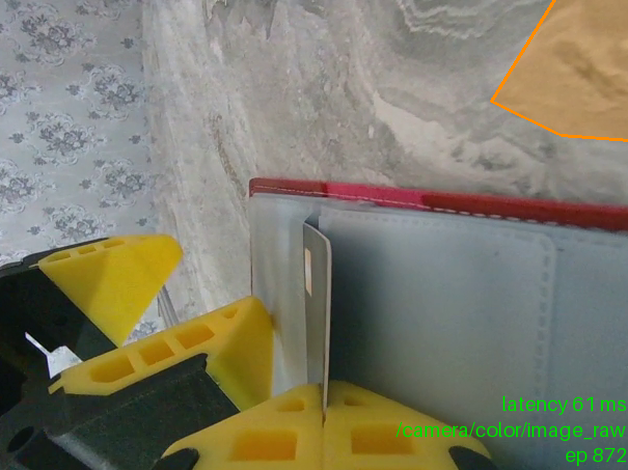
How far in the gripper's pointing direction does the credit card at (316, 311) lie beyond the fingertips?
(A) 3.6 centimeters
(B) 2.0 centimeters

(B) 2.0 centimeters

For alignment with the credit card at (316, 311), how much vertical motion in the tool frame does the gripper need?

1.1 centimeters up

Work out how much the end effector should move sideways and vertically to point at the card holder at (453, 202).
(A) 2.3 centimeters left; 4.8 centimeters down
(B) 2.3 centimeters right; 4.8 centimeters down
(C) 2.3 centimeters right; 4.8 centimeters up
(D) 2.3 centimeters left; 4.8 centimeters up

(C) 2.3 centimeters right; 4.8 centimeters up

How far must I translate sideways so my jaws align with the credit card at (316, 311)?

0.2 centimeters left

